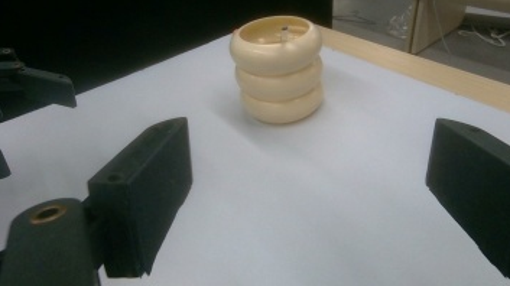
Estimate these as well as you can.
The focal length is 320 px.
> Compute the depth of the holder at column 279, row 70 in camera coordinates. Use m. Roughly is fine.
Approximately 0.32 meters.
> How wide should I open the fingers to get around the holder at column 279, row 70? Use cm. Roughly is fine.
That'd be about 9 centimeters.
